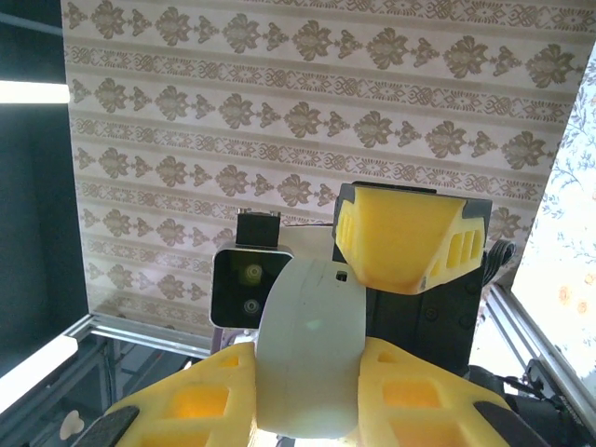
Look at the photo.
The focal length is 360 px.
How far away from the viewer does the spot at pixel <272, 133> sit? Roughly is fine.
Approximately 72 cm.
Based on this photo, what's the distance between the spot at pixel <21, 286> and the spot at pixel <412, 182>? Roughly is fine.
Approximately 319 cm.
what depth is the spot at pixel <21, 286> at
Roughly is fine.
Approximately 277 cm.
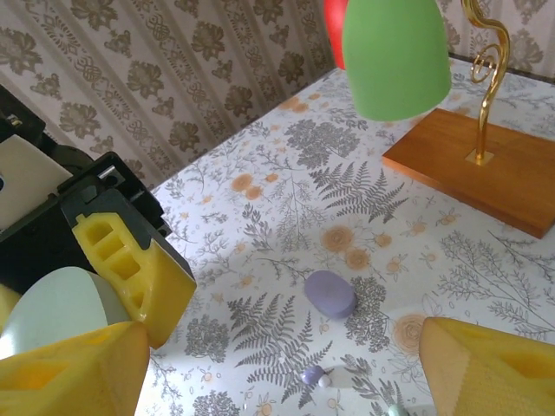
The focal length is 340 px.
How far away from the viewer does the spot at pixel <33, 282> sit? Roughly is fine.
Approximately 16 cm.
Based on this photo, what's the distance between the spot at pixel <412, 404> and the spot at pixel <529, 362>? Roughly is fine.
Approximately 27 cm.
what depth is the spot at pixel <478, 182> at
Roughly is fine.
Approximately 40 cm.
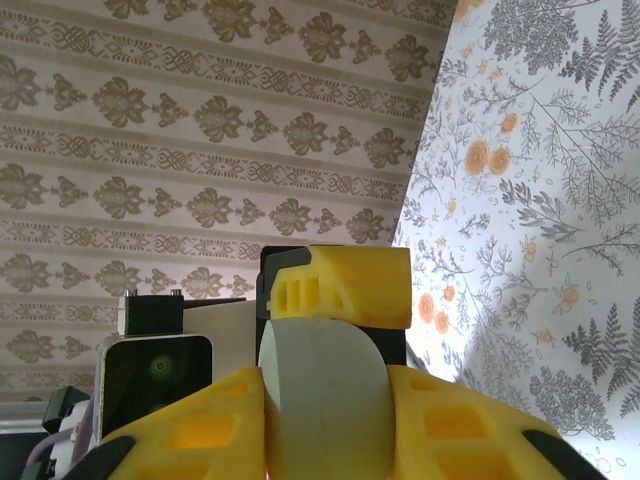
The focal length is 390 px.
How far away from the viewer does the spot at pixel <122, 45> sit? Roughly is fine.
Approximately 52 cm.
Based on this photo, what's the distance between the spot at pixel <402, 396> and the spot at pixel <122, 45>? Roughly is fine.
Approximately 61 cm.
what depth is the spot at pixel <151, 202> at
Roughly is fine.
Approximately 61 cm.
